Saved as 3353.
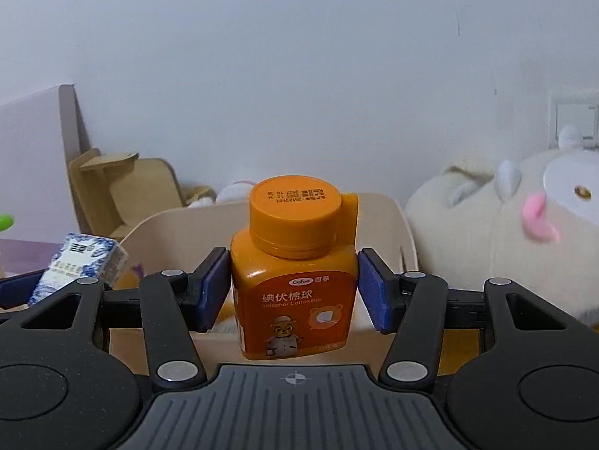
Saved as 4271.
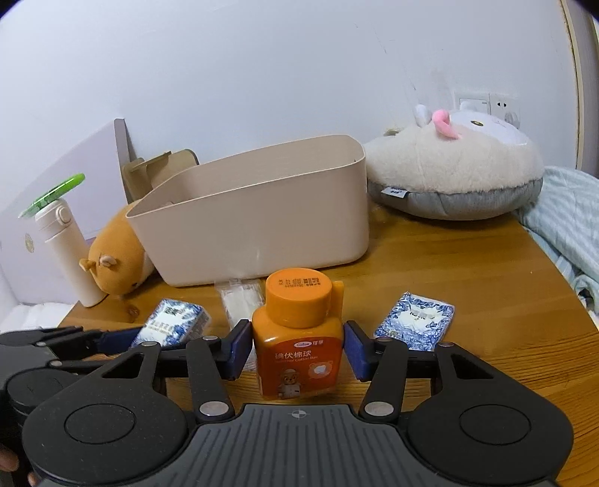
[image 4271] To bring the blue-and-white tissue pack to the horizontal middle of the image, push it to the left.
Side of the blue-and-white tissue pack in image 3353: left.
